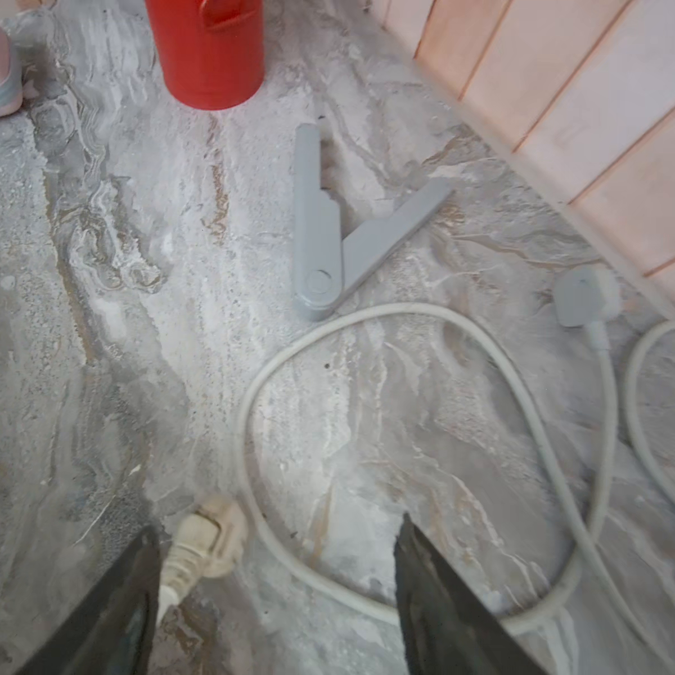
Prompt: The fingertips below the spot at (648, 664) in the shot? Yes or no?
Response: No.

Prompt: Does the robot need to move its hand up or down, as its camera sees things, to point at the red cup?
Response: up

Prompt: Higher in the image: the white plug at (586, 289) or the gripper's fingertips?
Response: The white plug at (586, 289).

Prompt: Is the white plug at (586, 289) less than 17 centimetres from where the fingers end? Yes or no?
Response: No.

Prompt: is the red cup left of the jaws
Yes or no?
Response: Yes.

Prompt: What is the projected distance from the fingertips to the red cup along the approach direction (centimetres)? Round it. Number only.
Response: 27

